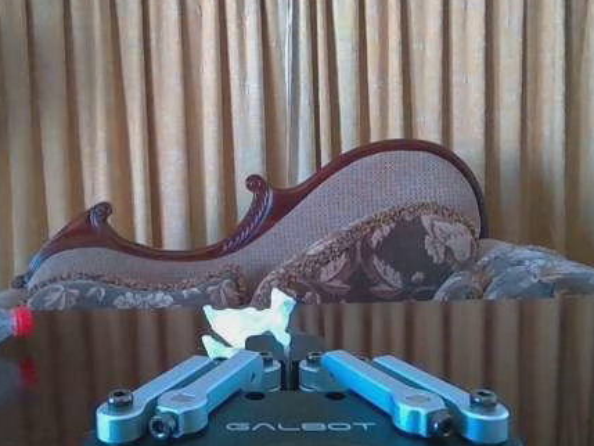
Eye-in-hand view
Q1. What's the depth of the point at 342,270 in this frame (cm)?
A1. The depth is 166.6 centimetres.

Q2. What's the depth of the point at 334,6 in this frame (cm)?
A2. The depth is 240.0 centimetres.

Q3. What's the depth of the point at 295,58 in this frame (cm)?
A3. The depth is 237.9 centimetres.

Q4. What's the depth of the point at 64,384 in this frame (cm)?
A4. The depth is 48.8 centimetres.

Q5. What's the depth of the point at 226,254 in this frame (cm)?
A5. The depth is 191.4 centimetres.

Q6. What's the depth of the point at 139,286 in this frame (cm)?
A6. The depth is 171.7 centimetres.

